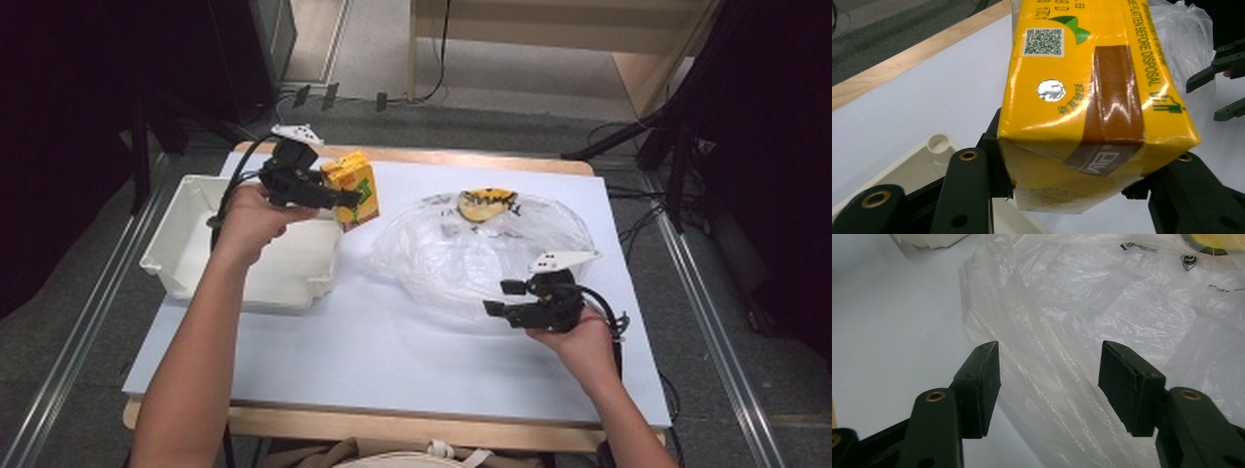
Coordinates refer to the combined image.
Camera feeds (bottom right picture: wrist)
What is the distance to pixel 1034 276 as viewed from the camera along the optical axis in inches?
9.00

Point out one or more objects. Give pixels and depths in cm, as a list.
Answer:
- bag (1066, 332): 18.4 cm

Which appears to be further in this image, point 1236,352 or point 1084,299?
point 1084,299

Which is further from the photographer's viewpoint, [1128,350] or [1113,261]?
[1113,261]

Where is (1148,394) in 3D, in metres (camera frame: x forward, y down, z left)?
(0.072, 0.015, -0.038)

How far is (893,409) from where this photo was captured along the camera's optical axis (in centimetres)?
18.2

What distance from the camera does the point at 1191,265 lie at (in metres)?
0.189

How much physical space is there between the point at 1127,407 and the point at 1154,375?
1.7 cm

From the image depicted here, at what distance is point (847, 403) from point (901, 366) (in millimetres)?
57

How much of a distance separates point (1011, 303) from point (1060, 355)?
80mm

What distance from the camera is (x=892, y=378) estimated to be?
0.652 ft

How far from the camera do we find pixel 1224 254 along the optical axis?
0.180m

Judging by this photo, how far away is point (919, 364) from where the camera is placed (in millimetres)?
201

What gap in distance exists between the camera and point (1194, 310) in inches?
6.65

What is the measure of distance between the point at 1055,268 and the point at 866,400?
8.81 inches

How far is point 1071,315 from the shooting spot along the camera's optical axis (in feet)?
0.629

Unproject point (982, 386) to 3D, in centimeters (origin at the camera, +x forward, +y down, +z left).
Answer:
(7.2, 1.2, 1.9)

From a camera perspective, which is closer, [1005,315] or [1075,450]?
[1075,450]
